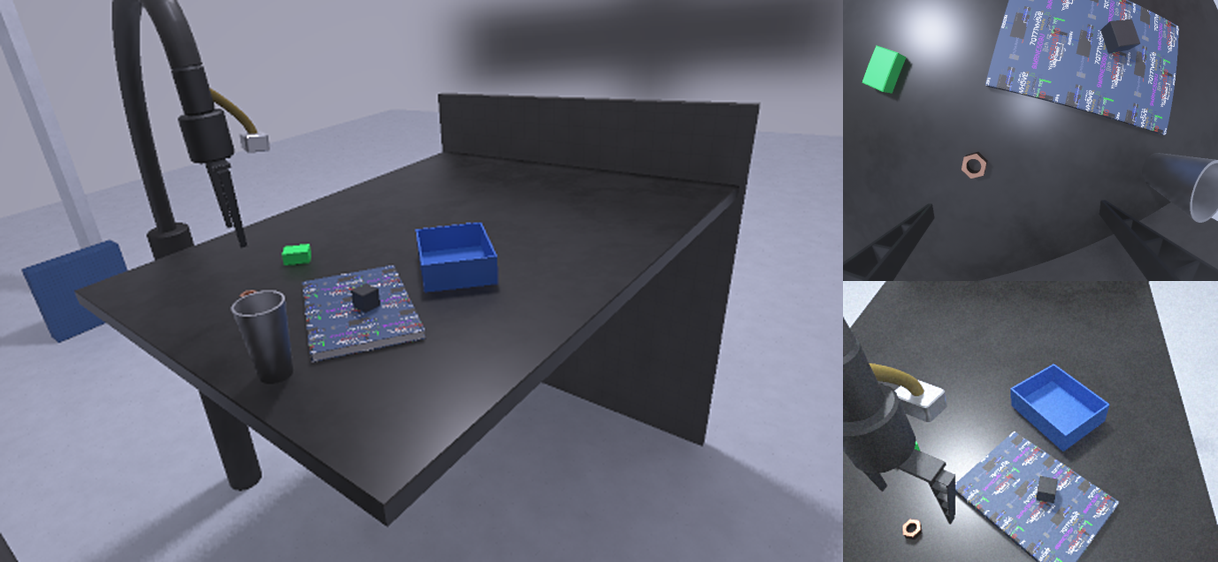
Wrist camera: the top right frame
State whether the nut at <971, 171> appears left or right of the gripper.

left

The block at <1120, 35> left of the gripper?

no

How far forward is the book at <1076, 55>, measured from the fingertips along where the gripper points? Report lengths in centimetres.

12.1 cm

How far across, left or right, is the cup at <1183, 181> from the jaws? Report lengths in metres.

right 0.162 m

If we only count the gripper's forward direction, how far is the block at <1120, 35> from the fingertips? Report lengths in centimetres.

9.2 cm

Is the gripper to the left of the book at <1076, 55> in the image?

yes

